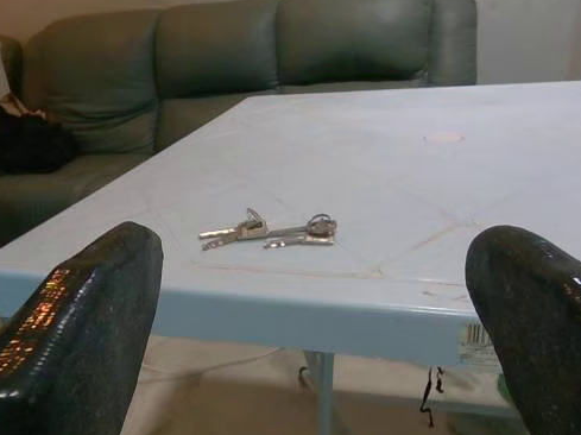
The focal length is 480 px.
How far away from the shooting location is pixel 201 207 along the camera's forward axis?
0.46 meters

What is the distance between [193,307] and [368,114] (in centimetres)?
55.9

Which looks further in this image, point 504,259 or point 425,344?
point 425,344

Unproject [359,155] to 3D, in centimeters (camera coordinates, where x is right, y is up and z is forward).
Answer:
(8.4, 7.6, 58.6)

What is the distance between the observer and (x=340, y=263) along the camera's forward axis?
13.40 inches

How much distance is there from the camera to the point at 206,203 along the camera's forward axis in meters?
0.47

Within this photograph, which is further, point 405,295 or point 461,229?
point 461,229

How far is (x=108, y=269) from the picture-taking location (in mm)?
75

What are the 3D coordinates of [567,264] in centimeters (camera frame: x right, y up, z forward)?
(4.4, -0.8, 7.8)

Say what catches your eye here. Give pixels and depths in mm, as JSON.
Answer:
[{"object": "keys", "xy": [261, 231], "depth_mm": 387}]

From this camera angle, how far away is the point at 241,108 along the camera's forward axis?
0.93 m

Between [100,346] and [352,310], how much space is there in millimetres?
233

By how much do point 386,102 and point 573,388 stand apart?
83.8 cm

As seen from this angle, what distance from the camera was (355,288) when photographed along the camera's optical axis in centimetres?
30.8

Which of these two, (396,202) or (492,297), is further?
(396,202)

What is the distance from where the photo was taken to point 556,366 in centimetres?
7.4

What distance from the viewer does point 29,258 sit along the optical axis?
1.261 ft

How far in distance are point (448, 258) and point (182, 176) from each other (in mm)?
341
